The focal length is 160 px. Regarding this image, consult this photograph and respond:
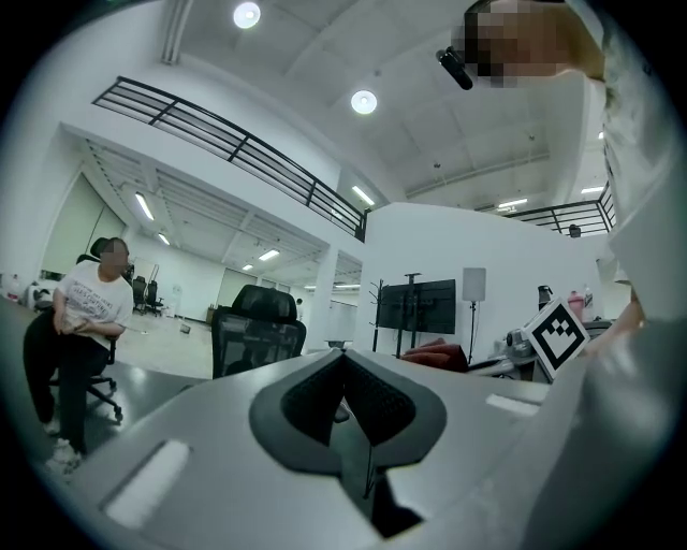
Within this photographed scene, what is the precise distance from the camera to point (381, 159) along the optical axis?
4.723m

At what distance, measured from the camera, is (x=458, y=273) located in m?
2.083

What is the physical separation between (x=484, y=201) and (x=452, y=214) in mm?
4953

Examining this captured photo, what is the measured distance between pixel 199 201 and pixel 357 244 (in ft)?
10.800

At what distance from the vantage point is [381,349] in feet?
7.846

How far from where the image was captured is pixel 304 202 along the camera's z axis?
2860 millimetres

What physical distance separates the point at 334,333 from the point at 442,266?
250.9 centimetres

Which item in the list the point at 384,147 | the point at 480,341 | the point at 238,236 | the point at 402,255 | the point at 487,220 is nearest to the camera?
the point at 480,341

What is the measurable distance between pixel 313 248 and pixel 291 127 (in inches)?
113.00

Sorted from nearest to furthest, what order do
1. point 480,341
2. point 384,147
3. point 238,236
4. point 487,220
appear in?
point 480,341 → point 487,220 → point 238,236 → point 384,147

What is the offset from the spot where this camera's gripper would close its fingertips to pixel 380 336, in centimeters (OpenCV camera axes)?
(58.9, 101.9, 236.7)

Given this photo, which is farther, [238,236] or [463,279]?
[238,236]

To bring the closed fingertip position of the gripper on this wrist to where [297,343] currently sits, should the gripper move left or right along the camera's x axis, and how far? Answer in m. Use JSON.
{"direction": "left", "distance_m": 0.283}

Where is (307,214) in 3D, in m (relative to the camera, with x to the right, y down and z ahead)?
(-0.607, -0.951, 2.594)

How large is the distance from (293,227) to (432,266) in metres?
2.315

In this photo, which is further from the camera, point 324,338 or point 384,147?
point 384,147

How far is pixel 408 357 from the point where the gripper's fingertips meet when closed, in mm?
154

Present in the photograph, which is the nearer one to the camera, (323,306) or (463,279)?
(463,279)

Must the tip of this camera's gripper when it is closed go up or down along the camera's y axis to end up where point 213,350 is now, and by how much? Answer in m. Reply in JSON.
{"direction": "down", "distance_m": 0.321}

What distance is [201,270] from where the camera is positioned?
16.066ft

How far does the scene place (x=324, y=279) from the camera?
9.222 ft

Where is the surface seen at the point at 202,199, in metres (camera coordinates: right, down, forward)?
(-2.533, -1.284, 2.205)

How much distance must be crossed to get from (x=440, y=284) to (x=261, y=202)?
2705 millimetres

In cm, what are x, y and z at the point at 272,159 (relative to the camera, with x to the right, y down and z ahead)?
(-124.3, -193.7, 234.8)

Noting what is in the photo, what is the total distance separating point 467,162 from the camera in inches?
155.43

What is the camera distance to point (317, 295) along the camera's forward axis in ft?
9.114

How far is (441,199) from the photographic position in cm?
562.6
